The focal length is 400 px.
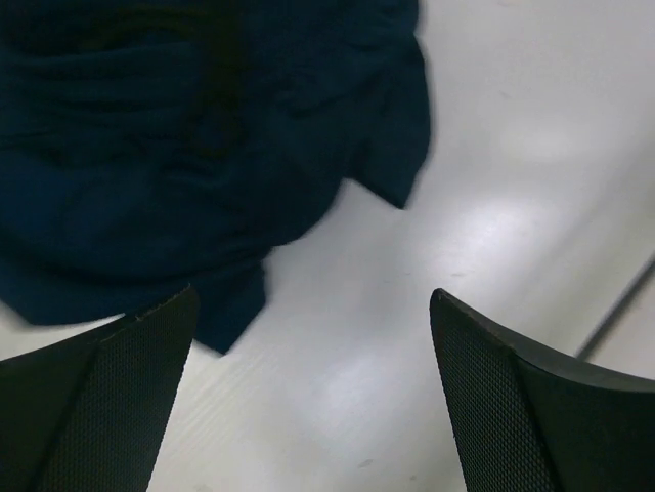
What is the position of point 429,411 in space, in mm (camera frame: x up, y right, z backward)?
(-126, 79, -312)

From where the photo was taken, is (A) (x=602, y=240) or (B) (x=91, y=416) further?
(A) (x=602, y=240)

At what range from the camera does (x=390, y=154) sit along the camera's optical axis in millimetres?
300

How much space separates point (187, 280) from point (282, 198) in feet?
0.274

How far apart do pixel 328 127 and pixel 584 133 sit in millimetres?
223

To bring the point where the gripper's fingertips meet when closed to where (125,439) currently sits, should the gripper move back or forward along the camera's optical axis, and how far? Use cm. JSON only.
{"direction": "back", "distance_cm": 5.3}

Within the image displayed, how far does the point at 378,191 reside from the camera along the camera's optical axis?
11.82 inches

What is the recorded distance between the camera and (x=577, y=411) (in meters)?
0.060

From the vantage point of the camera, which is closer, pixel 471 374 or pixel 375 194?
pixel 471 374

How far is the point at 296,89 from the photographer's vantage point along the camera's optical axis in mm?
276

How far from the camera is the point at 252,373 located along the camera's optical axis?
28.7 cm

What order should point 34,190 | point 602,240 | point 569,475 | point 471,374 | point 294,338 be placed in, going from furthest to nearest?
1. point 602,240
2. point 294,338
3. point 34,190
4. point 471,374
5. point 569,475

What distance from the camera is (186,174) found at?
0.261 m

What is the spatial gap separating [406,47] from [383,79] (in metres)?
0.030

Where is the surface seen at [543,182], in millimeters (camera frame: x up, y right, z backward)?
(55, 178, -329)

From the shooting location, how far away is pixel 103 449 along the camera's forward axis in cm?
8.7

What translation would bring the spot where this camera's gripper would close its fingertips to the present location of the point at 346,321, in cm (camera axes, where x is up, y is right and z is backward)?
(-3.6, 2.0, -15.0)

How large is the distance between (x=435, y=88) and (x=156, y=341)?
0.282m

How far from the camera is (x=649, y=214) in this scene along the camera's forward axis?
349mm

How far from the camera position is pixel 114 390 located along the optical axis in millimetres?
91

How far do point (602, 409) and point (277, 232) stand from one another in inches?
9.50

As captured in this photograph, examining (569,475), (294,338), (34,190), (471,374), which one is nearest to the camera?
(569,475)

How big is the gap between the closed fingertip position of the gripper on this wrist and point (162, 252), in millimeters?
144

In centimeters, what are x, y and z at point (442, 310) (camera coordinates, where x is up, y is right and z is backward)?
(-2.0, 3.7, -13.1)

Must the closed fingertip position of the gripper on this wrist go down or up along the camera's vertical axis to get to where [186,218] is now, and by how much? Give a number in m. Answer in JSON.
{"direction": "up", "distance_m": 0.037}

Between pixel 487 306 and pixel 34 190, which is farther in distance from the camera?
pixel 487 306

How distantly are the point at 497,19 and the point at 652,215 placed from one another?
21.6 centimetres
